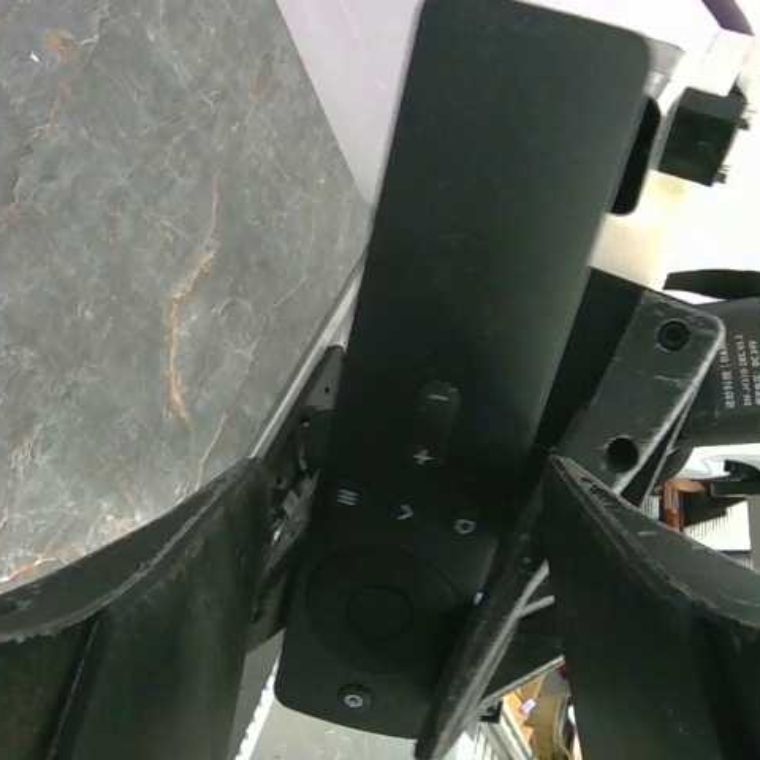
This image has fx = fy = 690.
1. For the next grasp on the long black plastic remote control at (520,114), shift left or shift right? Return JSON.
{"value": "right"}
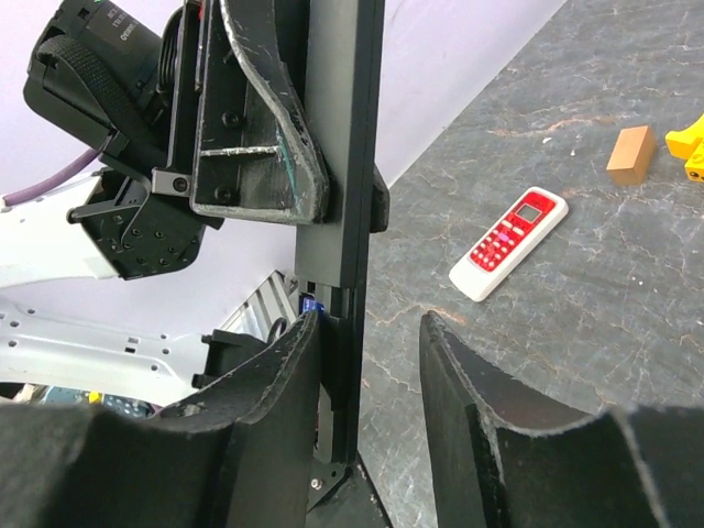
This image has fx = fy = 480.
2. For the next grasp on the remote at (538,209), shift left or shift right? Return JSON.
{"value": "right"}
